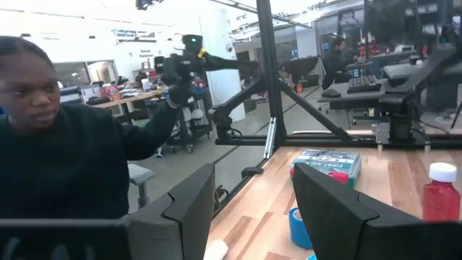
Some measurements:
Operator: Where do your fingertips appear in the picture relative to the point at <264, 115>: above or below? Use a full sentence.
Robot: The fingertips appear below the point at <264, 115> in the picture.
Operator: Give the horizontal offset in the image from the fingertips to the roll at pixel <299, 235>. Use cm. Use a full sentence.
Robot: In the left-right direction, the roll at pixel <299, 235> is displaced from the claw by 10 cm to the right.
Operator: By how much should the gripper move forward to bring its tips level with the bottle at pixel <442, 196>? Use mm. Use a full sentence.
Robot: The along-axis distance from the fingertips to the bottle at pixel <442, 196> works out to 195 mm.
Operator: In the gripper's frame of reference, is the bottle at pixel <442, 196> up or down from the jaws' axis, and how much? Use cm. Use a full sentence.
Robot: The up/down offset of the bottle at pixel <442, 196> from the tool axis, in gripper coordinates, is 15 cm down.
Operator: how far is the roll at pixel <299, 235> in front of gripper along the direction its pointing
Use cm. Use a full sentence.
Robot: The remaining forward travel before the fingers are even with the roll at pixel <299, 235> is 20 cm.
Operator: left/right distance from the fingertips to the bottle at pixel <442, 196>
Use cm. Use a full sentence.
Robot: With respect to the gripper tips, the lateral displacement of the bottle at pixel <442, 196> is 30 cm to the right.
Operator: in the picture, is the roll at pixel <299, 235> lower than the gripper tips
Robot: Yes.
